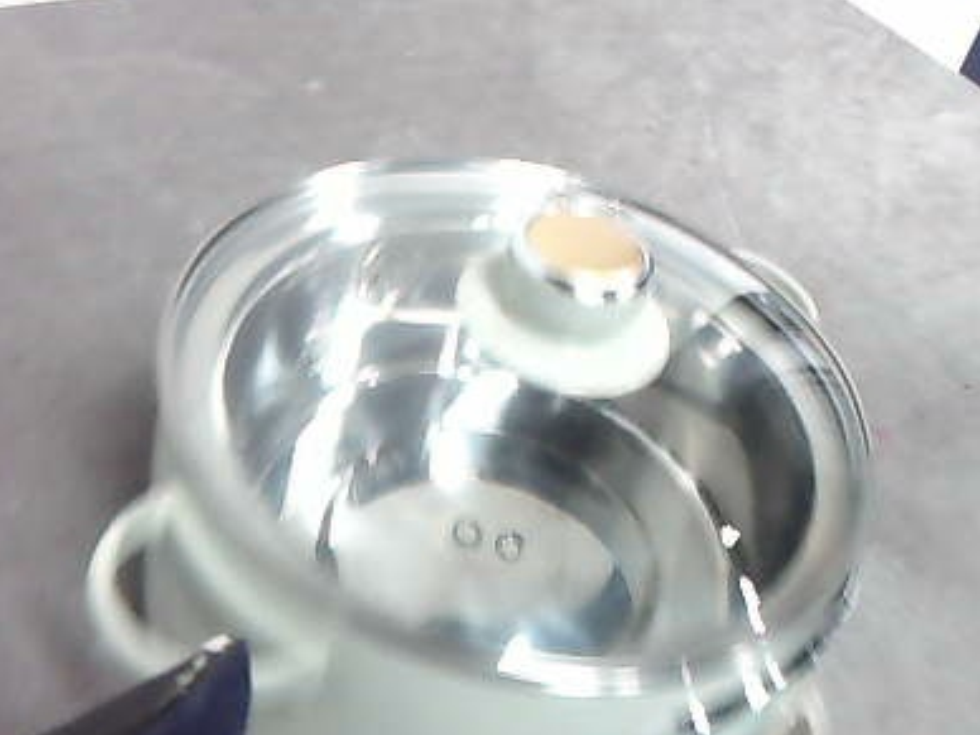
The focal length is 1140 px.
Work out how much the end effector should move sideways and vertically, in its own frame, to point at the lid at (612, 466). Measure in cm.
Left by 1.2 cm / down by 11.7 cm.
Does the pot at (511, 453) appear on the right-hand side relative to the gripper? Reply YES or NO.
NO.
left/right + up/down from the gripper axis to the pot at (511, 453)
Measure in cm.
Left by 5.6 cm / down by 10.9 cm.
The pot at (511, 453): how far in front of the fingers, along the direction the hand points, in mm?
352 mm.
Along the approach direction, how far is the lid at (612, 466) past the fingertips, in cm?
35.9 cm.
